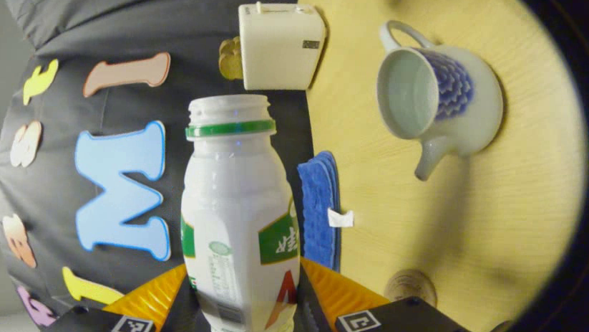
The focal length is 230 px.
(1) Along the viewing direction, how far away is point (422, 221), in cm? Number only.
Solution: 19.7
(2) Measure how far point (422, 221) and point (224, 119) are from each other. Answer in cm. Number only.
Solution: 21.0
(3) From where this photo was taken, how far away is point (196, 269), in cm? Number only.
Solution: 9.2
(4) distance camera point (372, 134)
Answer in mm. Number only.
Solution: 297
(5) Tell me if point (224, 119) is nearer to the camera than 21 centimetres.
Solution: Yep
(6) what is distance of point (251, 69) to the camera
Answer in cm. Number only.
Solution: 42.7
